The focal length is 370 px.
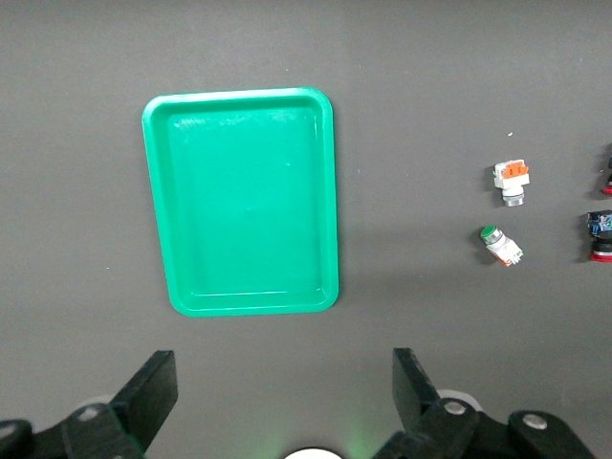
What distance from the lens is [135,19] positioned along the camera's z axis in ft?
1.644

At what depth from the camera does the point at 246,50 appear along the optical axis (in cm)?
51.1

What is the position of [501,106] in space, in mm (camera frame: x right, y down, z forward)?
(277, -182, 528)

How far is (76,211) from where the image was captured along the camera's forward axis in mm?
569

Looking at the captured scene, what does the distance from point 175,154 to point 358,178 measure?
0.273m

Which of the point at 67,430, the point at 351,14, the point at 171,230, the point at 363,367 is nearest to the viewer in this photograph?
the point at 67,430

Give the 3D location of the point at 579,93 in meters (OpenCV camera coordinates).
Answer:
(0.386, -0.200, 0.523)

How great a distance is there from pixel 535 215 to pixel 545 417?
558mm

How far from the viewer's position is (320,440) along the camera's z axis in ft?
2.219

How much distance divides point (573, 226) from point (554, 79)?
8.77 inches

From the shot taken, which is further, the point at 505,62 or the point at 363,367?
the point at 363,367

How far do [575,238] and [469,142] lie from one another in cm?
23.6

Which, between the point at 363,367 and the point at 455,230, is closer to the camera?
the point at 455,230

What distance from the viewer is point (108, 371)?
2.103 ft

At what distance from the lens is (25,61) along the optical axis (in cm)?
51.5

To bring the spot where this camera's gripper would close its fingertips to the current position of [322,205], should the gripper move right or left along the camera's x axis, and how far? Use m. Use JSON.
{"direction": "right", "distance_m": 0.031}

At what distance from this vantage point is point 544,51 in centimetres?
51.0

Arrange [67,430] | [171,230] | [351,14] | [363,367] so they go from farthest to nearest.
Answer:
[363,367], [171,230], [351,14], [67,430]

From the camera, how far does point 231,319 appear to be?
2.016 feet

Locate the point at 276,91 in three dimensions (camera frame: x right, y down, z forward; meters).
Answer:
(-0.043, -0.193, 0.502)

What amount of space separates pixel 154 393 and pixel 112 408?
0.019 m

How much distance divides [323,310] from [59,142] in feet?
1.535

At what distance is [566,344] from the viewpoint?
62.5 cm

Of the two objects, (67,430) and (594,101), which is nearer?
(67,430)

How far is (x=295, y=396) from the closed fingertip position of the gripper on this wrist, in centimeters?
53.8

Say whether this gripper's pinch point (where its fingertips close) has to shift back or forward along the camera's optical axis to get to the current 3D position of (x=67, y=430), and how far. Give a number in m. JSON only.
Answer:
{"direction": "back", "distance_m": 0.065}

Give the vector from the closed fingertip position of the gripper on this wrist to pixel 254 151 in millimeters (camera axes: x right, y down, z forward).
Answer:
(-69, -183, 380)
